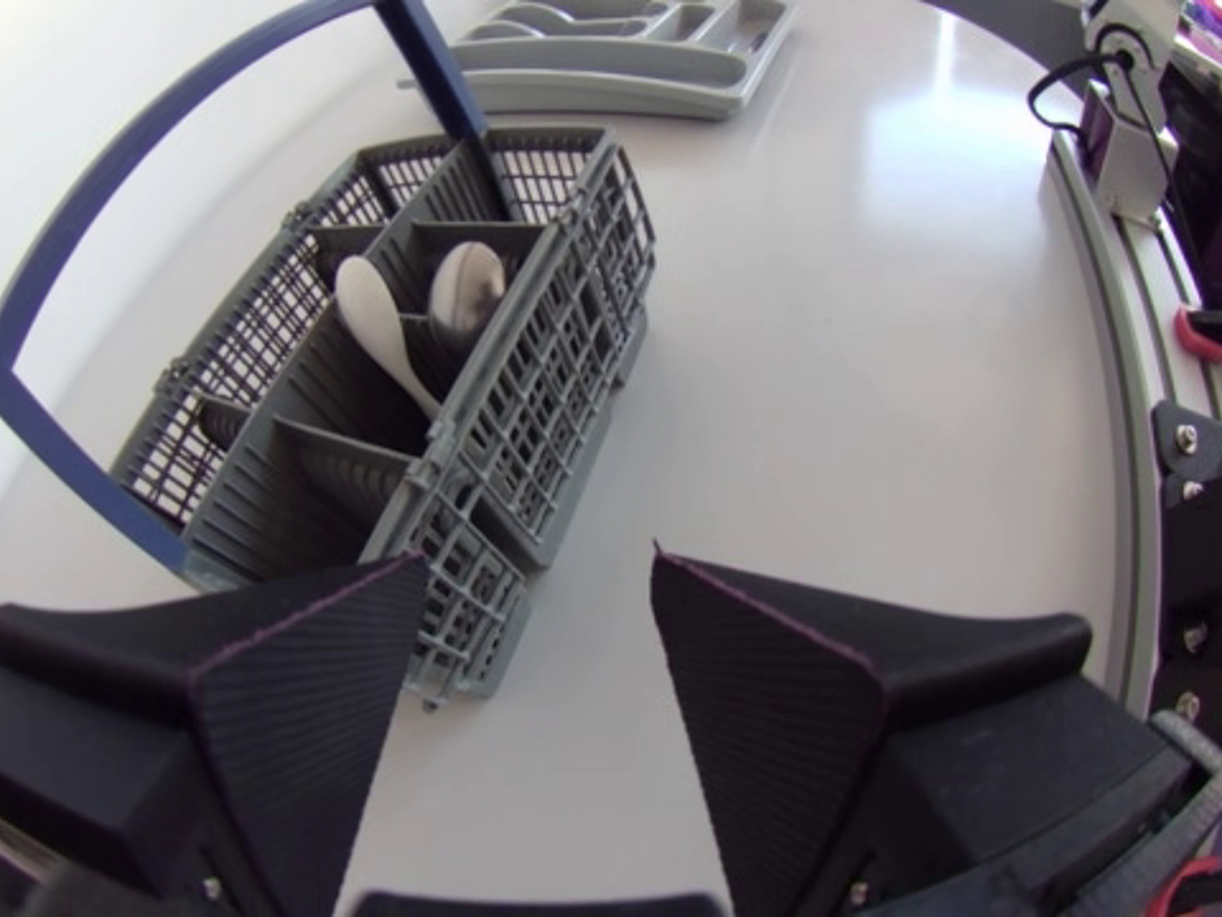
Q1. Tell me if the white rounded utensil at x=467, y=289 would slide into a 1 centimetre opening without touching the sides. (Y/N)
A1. N

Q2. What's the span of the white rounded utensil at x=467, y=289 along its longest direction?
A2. 3.4 centimetres

